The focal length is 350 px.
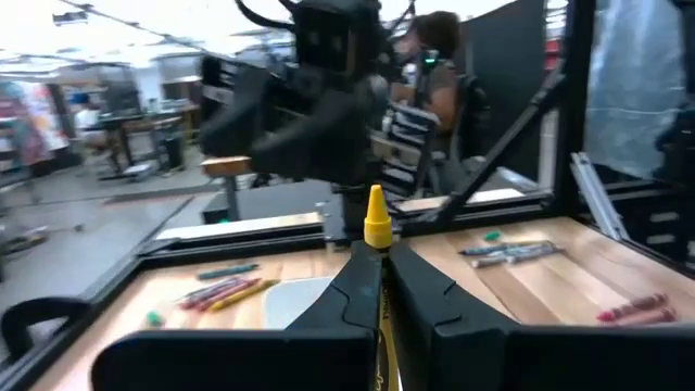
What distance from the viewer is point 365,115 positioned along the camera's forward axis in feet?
0.71

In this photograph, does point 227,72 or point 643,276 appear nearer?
point 227,72

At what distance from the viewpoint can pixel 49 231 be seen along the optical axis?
3.47m

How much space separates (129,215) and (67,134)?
2016 millimetres

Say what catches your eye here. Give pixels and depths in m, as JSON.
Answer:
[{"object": "yellow crayon", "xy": [376, 221], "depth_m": 0.101}]

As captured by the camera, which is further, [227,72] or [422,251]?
[422,251]

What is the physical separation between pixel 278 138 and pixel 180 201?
4290 millimetres

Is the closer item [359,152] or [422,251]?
[359,152]

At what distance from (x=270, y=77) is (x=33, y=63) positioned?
5943 millimetres

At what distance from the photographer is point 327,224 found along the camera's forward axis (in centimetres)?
62.4

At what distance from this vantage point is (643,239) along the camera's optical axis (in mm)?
630

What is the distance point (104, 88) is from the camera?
4.67 m

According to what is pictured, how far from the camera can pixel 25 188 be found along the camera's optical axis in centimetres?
468.4

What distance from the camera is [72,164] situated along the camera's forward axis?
189.45 inches

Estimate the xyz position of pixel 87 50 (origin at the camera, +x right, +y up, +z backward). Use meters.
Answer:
(-3.409, 1.922, -4.519)

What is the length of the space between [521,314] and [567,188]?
31.9 cm

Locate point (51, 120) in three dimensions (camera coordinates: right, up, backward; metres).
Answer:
(-3.918, 1.030, -4.570)

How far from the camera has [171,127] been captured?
16.597 feet
